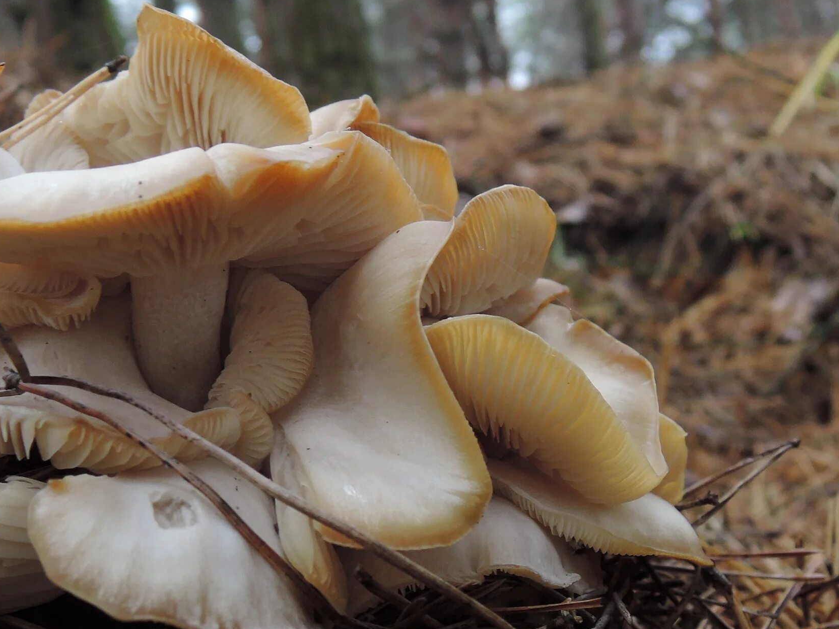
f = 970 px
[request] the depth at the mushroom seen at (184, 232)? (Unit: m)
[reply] The depth is 0.142 metres.
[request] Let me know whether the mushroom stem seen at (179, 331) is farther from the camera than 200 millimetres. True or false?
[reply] false
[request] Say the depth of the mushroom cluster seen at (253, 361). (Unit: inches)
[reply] I'd estimate 6.2 inches.
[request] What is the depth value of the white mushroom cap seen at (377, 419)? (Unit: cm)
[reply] Around 14.9 centimetres.
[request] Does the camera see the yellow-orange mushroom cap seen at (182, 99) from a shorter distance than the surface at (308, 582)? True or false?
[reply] false
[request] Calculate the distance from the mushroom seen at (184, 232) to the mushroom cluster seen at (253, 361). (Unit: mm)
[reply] It's about 26 millimetres.
